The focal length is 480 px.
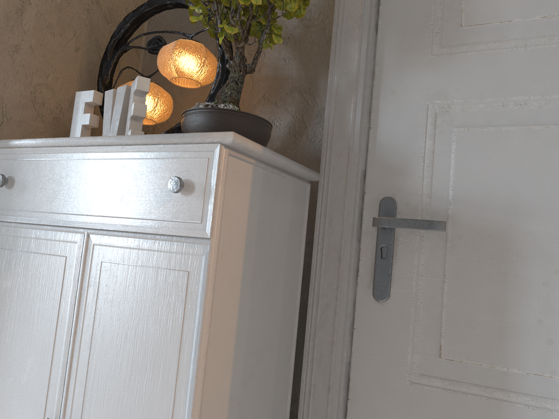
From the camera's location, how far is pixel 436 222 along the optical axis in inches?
38.8

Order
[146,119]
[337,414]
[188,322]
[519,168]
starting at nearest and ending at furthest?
[188,322], [519,168], [337,414], [146,119]

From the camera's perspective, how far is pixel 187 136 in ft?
2.68

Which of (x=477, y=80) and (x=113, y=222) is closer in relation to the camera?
(x=113, y=222)

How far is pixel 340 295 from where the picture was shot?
1057 mm

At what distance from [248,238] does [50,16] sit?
83 centimetres

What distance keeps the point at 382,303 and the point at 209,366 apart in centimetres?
42

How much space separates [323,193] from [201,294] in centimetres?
42

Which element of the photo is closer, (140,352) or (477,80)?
(140,352)

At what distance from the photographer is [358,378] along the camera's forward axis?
41.2 inches

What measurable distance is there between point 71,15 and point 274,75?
0.55m

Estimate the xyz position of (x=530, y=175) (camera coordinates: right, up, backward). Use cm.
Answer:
(45, 7, -95)

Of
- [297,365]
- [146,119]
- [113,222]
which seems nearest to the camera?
[113,222]

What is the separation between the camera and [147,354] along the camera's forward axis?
0.81m

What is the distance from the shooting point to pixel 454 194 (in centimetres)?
101

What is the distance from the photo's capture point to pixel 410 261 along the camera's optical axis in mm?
1032

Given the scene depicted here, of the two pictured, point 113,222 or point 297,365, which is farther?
point 297,365

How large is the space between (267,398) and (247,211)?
385 millimetres

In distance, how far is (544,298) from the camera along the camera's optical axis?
36.1 inches

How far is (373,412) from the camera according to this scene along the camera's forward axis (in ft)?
3.36

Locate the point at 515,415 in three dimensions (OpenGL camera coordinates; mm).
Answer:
(406, -390, -912)

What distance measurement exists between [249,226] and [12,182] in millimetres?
542

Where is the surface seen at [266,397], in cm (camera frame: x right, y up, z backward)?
(-7, -37, -95)
